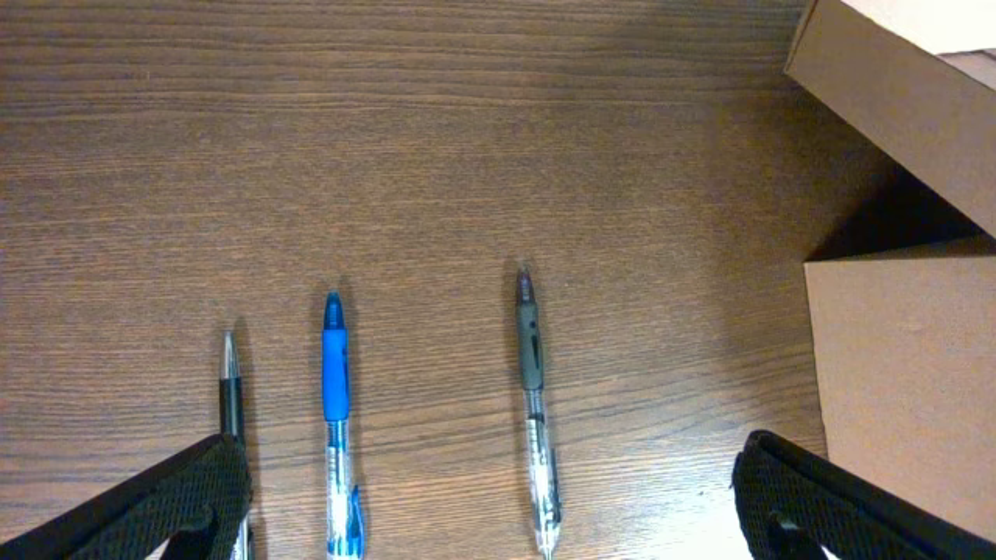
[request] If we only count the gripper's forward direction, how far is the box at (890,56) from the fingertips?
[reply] Approximately 152 mm.
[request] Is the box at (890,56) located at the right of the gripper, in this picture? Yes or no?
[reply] Yes.
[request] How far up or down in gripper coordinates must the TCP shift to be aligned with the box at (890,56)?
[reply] Up: 65 mm.
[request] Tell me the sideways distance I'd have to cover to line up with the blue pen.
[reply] Left: 74 mm.
